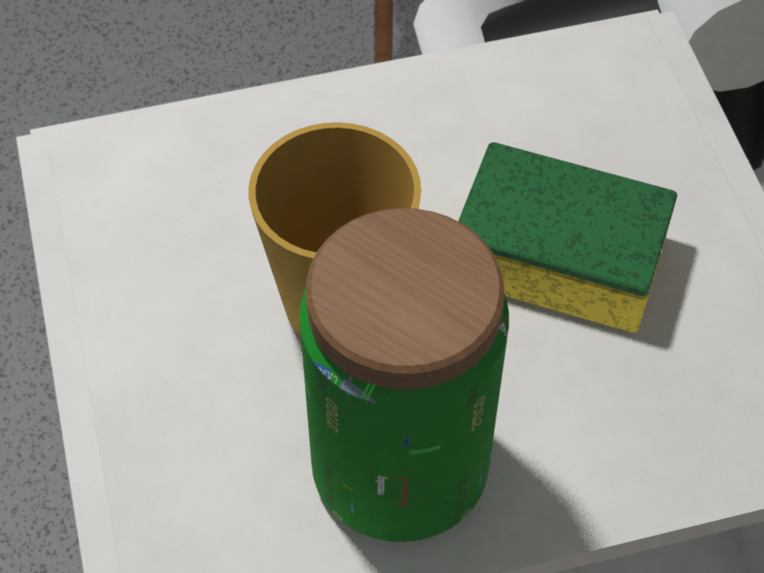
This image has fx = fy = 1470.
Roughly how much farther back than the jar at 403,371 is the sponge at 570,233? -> The range offset of the sponge at 570,233 beyond the jar at 403,371 is 159 millimeters.
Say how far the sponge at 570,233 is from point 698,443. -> The sponge at 570,233 and point 698,443 sit about 109 millimeters from each other.
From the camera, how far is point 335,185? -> In this image, the depth of point 335,185 is roughly 660 millimeters.
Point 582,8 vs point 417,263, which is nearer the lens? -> For point 582,8 versus point 417,263, closer to the camera is point 417,263.
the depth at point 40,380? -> The depth at point 40,380 is 2158 millimeters.
